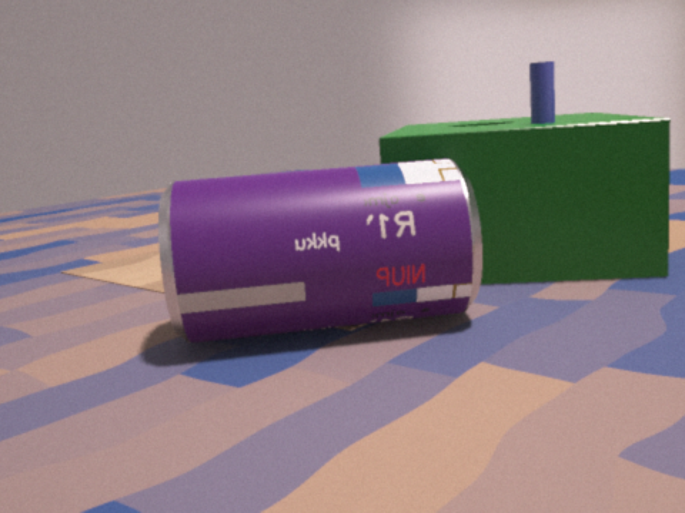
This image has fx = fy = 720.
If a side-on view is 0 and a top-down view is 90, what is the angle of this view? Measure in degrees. 11 degrees
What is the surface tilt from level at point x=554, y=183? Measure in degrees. 90 degrees
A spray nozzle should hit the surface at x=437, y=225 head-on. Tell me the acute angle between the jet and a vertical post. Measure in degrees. 71 degrees
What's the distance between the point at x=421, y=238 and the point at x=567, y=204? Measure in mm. 103 mm
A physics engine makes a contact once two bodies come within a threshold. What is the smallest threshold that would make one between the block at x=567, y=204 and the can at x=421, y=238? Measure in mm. 12 mm
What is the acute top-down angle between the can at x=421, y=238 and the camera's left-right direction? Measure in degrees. 6 degrees
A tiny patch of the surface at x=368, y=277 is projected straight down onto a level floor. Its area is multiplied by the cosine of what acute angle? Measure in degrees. 79 degrees
